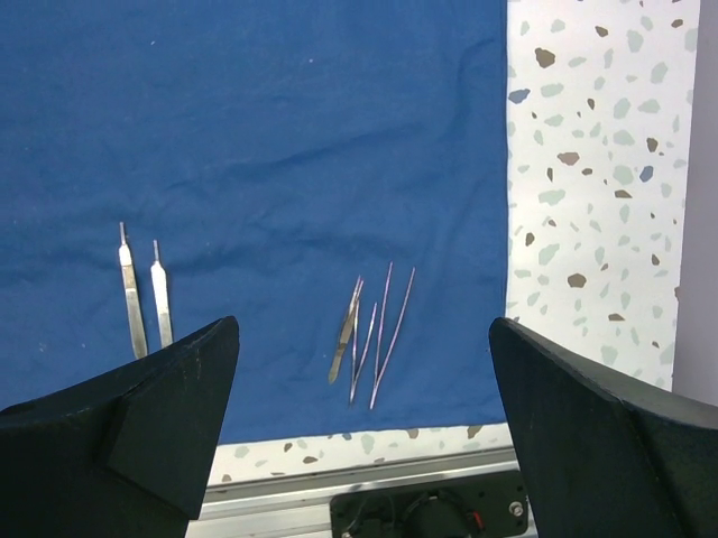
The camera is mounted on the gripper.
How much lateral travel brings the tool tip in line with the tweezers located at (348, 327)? left: 1.6cm
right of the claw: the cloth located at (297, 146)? nope
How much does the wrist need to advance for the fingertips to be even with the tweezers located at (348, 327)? 13.1cm
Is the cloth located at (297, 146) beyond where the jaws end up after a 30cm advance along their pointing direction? nope
